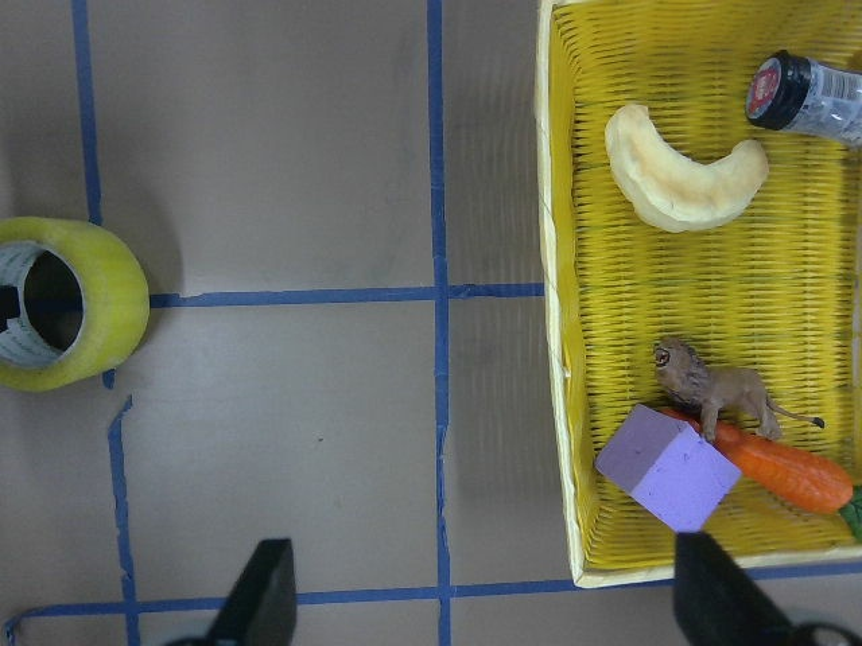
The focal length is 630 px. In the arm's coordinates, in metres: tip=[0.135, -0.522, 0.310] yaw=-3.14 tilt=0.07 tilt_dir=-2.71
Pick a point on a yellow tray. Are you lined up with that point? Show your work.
Yellow tray: at (758, 290)
Going straight down, the gripper lands at: (426, 373)
Error right in the picture ≈ 0.246 m
Error up in the picture ≈ 0.057 m
Picture right, in the arm's axes = (cos(yaw), sin(yaw)) = (cos(-3.14), sin(-3.14)) = (-1.000, -0.002)
Picture up, in the arm's axes = (-sin(yaw), cos(yaw)) = (0.002, -1.000)
Move = error right × picture right + error up × picture up = 0.246 × (-1.000, -0.002) + 0.057 × (0.002, -1.000) = (-0.246, -0.057) m
New position = tip + move = (0.135, -0.522) + (-0.246, -0.057) = (-0.111, -0.579) m
Length of the move = √((-0.246)² + (-0.057)²) = 0.253 m
Lined up (within 0.02 m)? 0.253 ≥ 0.02, so no
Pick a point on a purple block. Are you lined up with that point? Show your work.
Purple block: at (656, 458)
Going straight down, the gripper lands at: (426, 373)
Error right in the picture ≈ 0.146 m
Error up in the picture ≈ -0.050 m
Picture right, in the arm's axes = (cos(yaw), sin(yaw)) = (cos(-3.14), sin(-3.14)) = (-1.000, -0.002)
Picture up, in the arm's axes = (-sin(yaw), cos(yaw)) = (0.002, -1.000)
Move = error right × picture right + error up × picture up = 0.146 × (-1.000, -0.002) + (-0.050) × (0.002, -1.000) = (-0.146, 0.050) m
New position = tip + move = (0.135, -0.522) + (-0.146, 0.050) = (-0.011, -0.472) m
Length of the move = √((-0.146)² + 0.050²) = 0.154 m
Lined up (within 0.02 m)? 0.154 ≥ 0.02, so no
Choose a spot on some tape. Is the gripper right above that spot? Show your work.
Tape: at (70, 259)
Going straight down, the gripper lands at: (426, 373)
Error right in the picture ≈ -0.217 m
Error up in the picture ≈ 0.087 m
Picture right, in the arm's axes = (cos(yaw), sin(yaw)) = (cos(-3.14), sin(-3.14)) = (-1.000, -0.002)
Picture up, in the arm's axes = (-sin(yaw), cos(yaw)) = (0.002, -1.000)
Move = error right × picture right + error up × picture up = -0.217 × (-1.000, -0.002) + 0.087 × (0.002, -1.000) = (0.217, -0.087) m
New position = tip + move = (0.135, -0.522) + (0.217, -0.087) = (0.352, -0.609) m
Length of the move = √(0.217² + (-0.087)²) = 0.234 m
Lined up (within 0.02 m)? 0.234 ≥ 0.02, so no
